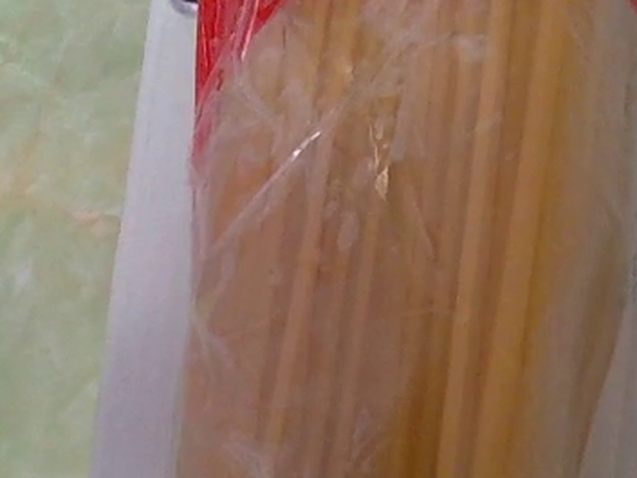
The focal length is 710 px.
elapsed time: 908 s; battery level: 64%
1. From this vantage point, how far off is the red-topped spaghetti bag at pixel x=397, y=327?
9.0 cm
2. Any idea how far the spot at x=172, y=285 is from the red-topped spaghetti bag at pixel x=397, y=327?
7.5 cm
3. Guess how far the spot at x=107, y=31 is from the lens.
28.8 cm
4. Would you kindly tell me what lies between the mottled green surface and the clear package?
A white strip lies between them.
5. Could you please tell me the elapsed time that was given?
908 s
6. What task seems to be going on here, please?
Possibly handling or inspecting a package
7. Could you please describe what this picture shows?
A close-up, slightly blurry view of a clear plastic package with red at the top holding long yellow sticks that look like spaghetti, beside a white strip and a pale green mottled surface.
